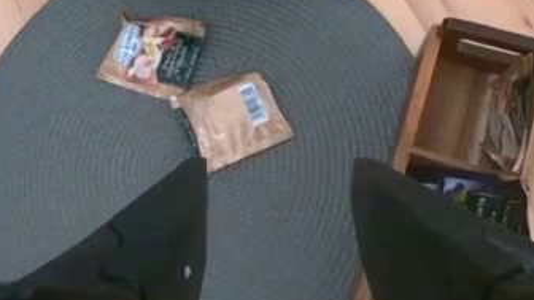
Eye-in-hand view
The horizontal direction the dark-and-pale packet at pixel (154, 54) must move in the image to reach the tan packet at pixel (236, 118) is right.
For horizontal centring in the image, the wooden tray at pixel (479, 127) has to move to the left.
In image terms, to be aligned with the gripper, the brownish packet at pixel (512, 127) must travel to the left.
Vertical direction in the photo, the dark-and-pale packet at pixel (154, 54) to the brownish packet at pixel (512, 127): down.
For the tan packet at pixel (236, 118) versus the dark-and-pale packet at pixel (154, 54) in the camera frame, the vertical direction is down.
